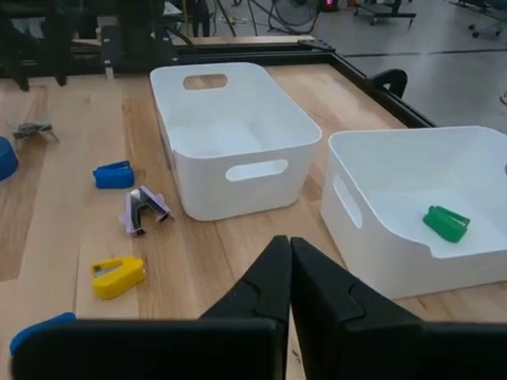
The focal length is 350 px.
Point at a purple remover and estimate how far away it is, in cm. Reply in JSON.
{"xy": [141, 198], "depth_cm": 33.5}
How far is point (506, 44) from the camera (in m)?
4.04
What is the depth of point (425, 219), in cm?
35.0
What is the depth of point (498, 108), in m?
2.72
